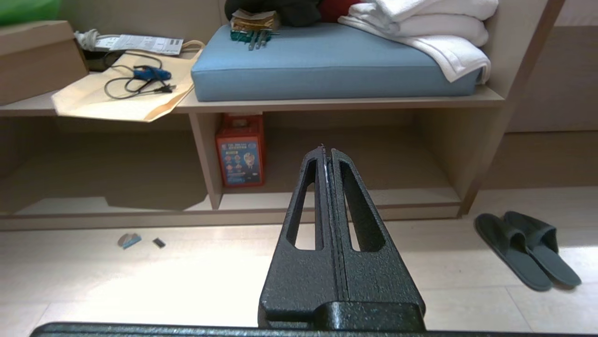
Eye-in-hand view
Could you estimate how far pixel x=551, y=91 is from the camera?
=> 131.5 centimeters.
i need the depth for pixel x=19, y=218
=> 94.3 centimeters.
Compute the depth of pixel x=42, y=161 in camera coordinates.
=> 114.7 centimeters.
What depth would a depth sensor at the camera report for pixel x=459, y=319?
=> 74.6 centimeters.
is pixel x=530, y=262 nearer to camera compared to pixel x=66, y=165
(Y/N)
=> Y.
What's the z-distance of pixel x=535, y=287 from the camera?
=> 80.8 centimeters.
